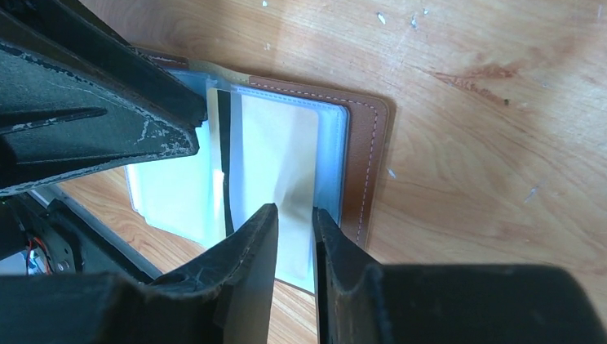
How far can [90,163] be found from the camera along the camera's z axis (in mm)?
139

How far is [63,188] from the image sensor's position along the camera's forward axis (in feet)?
1.006

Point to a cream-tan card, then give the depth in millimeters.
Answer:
[280,156], 146 millimeters

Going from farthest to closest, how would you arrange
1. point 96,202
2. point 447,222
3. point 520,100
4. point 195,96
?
point 96,202
point 195,96
point 447,222
point 520,100

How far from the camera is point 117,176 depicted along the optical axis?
0.248 metres

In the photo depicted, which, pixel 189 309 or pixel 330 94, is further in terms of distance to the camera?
pixel 330 94

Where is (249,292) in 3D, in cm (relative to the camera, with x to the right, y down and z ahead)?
(-1.4, 3.0, 8.9)

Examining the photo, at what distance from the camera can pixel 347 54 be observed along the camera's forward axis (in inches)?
4.94

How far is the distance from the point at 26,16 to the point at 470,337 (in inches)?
6.78

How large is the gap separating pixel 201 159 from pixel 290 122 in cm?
5.7

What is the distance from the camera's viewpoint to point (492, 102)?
106 mm

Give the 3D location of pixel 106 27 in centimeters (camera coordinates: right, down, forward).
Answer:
(-8.4, -6.1, 14.8)

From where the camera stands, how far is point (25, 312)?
0.104 feet

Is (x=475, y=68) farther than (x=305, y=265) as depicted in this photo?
No

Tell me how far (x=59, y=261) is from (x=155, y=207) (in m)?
0.222

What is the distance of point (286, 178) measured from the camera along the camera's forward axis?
0.489ft

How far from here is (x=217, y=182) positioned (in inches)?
6.75

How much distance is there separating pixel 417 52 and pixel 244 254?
8.2cm
